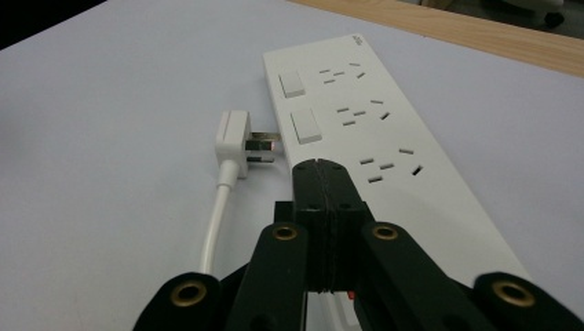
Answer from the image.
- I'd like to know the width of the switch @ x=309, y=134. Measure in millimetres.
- 14 mm
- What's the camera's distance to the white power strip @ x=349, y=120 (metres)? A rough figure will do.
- 0.19 m
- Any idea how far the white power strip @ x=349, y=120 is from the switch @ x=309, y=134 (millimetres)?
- 28 mm
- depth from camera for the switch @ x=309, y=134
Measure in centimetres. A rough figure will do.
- 18 cm
